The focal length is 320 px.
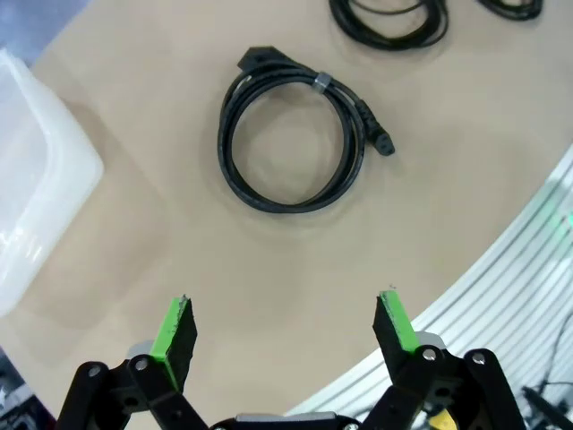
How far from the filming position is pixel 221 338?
13.45 inches

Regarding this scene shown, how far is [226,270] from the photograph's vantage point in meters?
0.34

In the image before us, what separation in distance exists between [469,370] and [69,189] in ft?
1.09

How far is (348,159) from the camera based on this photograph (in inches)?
12.21

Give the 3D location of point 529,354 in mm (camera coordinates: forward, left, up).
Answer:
(473, -482, -265)

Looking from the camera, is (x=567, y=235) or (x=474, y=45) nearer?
(x=474, y=45)

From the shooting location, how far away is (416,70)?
32.3 cm

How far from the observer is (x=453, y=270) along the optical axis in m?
0.33

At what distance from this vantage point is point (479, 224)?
32.6 centimetres

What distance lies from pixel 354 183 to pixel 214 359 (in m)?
0.25

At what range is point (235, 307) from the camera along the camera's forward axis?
339 mm

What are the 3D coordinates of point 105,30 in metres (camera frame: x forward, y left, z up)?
(0.334, 0.242, 0.253)

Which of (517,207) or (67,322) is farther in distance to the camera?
(67,322)

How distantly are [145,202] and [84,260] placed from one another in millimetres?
114

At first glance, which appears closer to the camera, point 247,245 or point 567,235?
point 247,245

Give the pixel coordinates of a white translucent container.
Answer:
(37, 188)

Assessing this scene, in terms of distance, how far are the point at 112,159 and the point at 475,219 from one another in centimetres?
42.5

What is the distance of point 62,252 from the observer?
1.134ft
